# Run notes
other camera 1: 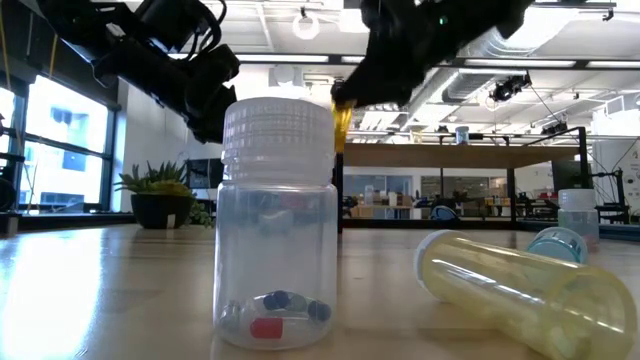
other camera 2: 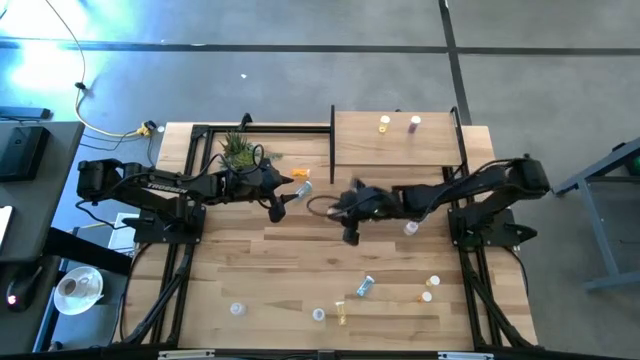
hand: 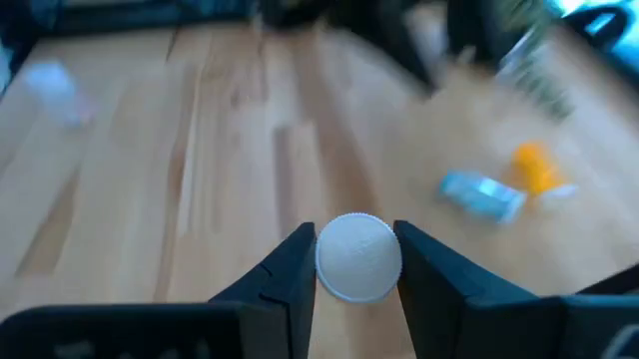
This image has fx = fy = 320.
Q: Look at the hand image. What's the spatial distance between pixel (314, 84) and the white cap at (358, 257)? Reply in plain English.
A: 0.322m or so.
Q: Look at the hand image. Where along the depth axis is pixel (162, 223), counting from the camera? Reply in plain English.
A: 0.279m or so.
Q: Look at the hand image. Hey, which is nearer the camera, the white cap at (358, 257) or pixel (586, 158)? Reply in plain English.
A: The white cap at (358, 257) sits closer.
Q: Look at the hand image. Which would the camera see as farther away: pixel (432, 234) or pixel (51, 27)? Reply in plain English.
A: Pixel (51, 27) sits farther back.
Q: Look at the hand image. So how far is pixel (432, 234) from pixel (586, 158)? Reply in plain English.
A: It's about 0.184m.
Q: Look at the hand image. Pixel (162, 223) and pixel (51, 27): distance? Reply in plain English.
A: 0.372m or so.
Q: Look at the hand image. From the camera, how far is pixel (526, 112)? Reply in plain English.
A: Depth: 0.350m.
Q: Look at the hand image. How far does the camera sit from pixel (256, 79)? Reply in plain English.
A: 0.391m or so.
